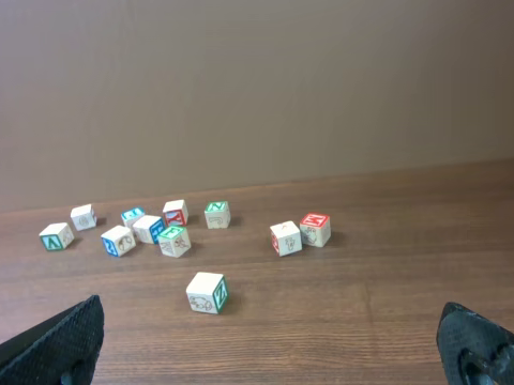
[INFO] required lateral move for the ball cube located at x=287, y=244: right
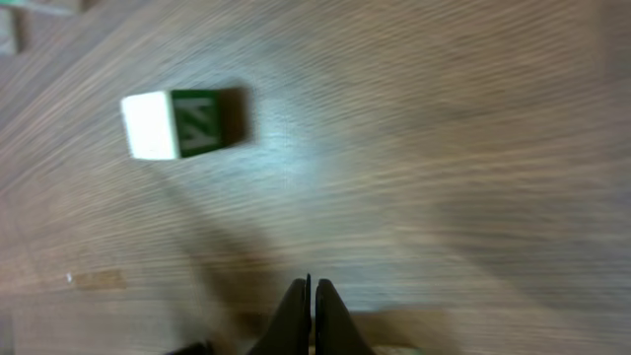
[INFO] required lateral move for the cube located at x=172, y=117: left
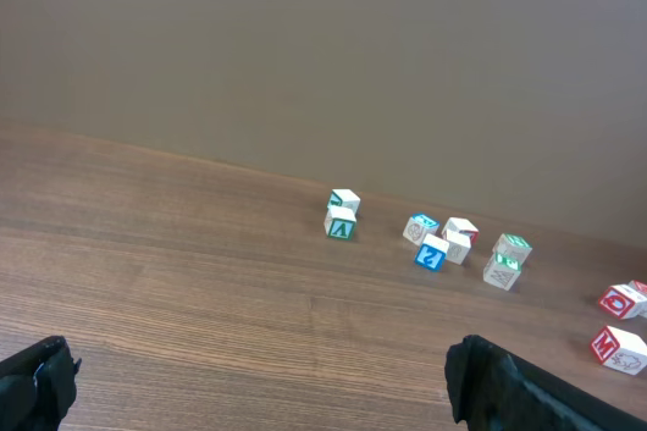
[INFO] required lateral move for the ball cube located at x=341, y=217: right
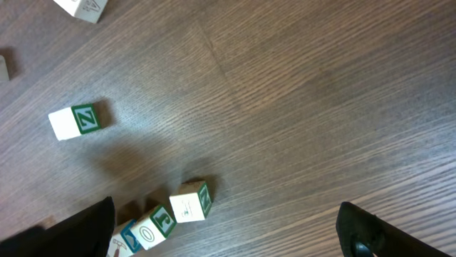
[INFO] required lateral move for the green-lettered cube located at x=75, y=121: left
